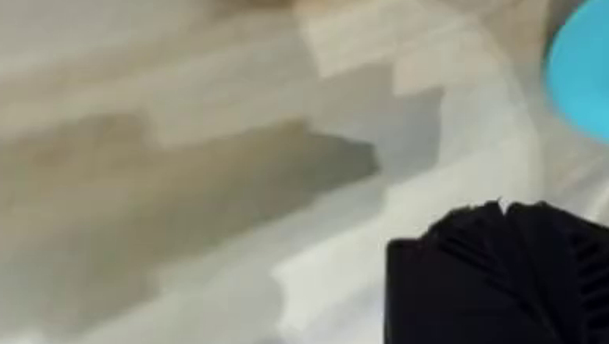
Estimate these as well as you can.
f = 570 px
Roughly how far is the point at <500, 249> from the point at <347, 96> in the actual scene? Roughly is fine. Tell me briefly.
Approximately 0.08 m.
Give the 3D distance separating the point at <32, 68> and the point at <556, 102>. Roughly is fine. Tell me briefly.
roughly 0.22 m
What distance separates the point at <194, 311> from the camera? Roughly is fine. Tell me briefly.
Roughly 0.21 m from the viewpoint.
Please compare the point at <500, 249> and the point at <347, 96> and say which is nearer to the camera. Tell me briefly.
That's the point at <500, 249>.
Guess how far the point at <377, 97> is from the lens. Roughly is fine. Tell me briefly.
Close to 0.21 m.
